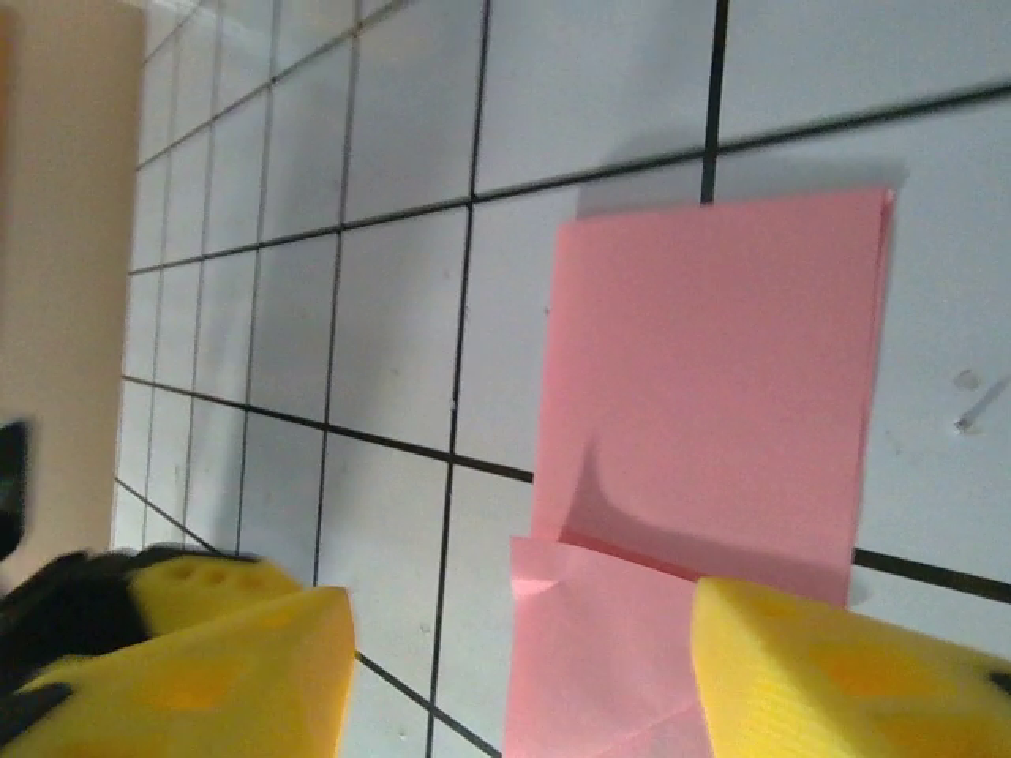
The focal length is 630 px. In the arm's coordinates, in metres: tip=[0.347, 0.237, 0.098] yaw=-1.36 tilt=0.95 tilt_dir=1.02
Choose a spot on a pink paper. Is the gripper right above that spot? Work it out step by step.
Pink paper: at (714, 330)
Going straight down, the gripper lands at: (770, 553)
Error right in the picture ≈ -0.009 m
Error up in the picture ≈ 0.057 m
Picture right, in the arm's axes = (cos(yaw), sin(yaw)) = (cos(-1.36), sin(-1.36)) = (0.209, -0.978)
Picture up, in the arm's axes = (-sin(yaw), cos(yaw)) = (0.978, 0.209)
Move = error right × picture right + error up × picture up = -0.009 × (0.209, -0.978) + 0.057 × (0.978, 0.209) = (0.054, 0.021) m
Target = tip + move = (0.347, 0.237) + (0.054, 0.021) = (0.401, 0.258) m
Length of the move = √(0.054² + 0.021²) = 0.058 m
Lined up (within 0.02 m)? 0.058 ≥ 0.02, so no
